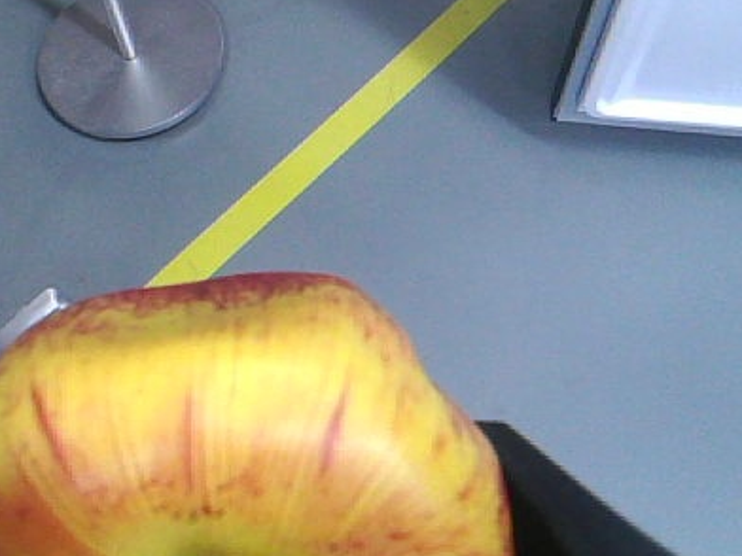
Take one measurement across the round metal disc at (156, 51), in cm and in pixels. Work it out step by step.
Actual size ≈ 28.2 cm
Endpoints: (44, 94), (223, 26)
Apparent size = √((223 − 44)² + (94 − 26)²) = 191 px
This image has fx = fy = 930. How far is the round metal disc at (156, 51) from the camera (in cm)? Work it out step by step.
Depth = focal length × actual size / apparent size = 930 × 28.2 / 191 = 137.3 cm
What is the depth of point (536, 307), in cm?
115.9
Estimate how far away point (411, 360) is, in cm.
10.4
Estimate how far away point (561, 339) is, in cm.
113.8
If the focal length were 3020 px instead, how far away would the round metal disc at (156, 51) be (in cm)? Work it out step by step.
Depth = focal length × actual size / apparent size = 3020 × 28.2 / 191 = 445.9 cm
